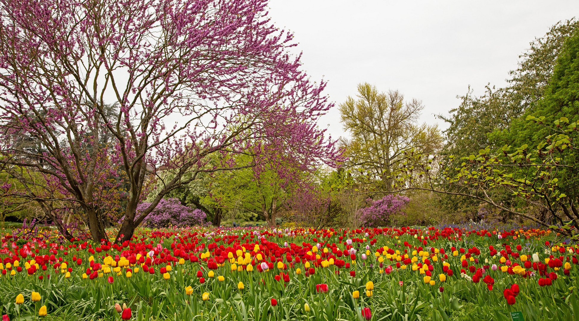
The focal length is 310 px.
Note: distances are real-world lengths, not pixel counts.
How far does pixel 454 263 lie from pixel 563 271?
90cm

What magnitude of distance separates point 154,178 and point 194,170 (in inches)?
87.8

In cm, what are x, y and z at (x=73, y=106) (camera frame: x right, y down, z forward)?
(-397, -100, 572)

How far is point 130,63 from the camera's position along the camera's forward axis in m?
5.53

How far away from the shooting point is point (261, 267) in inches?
111

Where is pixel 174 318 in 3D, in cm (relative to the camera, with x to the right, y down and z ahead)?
(-78, 108, 212)

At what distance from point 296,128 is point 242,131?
109 cm

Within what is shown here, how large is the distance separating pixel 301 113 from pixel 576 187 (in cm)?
592

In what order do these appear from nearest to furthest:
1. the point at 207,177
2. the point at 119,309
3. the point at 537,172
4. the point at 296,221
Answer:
the point at 119,309 → the point at 537,172 → the point at 296,221 → the point at 207,177

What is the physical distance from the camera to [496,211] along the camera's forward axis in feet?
37.7

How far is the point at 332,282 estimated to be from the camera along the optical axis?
2.83m

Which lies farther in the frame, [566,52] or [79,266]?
[566,52]

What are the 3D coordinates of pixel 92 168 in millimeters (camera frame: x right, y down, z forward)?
(-3819, 147, 6012)

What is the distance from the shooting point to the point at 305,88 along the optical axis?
624 cm

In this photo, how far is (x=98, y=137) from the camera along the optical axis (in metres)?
6.34

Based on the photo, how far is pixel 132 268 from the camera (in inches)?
137

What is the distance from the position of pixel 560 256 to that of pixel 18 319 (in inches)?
209

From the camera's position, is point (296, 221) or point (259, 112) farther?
point (296, 221)

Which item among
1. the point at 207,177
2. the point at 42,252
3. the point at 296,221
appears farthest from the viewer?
the point at 207,177

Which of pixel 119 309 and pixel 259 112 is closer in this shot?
pixel 119 309

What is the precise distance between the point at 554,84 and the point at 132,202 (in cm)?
1073

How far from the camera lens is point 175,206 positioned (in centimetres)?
1969

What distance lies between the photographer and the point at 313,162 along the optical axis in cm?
689
